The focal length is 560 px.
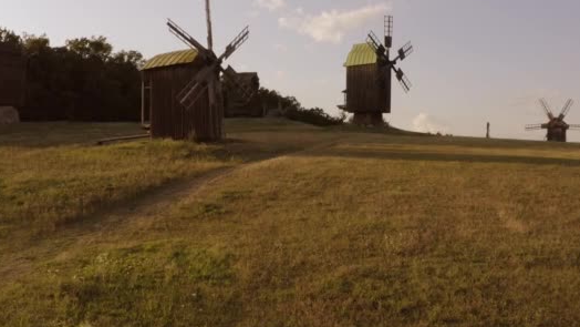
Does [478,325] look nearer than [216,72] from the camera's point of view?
Yes

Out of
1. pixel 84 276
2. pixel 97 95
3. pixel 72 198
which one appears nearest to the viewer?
pixel 84 276

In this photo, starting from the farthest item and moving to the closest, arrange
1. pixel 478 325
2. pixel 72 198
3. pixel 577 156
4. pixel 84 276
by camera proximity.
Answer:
1. pixel 577 156
2. pixel 72 198
3. pixel 84 276
4. pixel 478 325

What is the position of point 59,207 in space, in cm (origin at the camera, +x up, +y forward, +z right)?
(-125, 1571, -650)

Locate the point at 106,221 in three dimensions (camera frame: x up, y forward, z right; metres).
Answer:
(-1.54, 14.92, -4.91)

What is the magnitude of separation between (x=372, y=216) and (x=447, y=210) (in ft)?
7.08

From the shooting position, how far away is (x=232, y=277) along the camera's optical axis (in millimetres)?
10394

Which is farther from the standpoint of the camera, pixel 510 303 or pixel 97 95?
pixel 97 95

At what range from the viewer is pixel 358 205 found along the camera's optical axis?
1519cm

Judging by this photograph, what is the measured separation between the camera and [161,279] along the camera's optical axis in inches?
410

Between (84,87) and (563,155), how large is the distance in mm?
42672

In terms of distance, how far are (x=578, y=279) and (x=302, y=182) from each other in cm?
962

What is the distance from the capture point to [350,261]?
435 inches

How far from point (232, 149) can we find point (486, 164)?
1167 centimetres

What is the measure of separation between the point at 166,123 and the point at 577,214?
21084mm

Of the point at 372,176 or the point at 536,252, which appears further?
the point at 372,176

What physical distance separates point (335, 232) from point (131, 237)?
4.88 m

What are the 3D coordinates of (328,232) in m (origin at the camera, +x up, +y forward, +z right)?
(-1.58, 12.76, 0.88)

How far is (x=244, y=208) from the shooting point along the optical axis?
50.0ft

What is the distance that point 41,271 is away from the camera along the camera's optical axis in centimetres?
1117

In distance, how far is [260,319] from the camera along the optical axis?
892cm

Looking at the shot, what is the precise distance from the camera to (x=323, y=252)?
1150 cm

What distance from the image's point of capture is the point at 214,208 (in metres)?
15.4
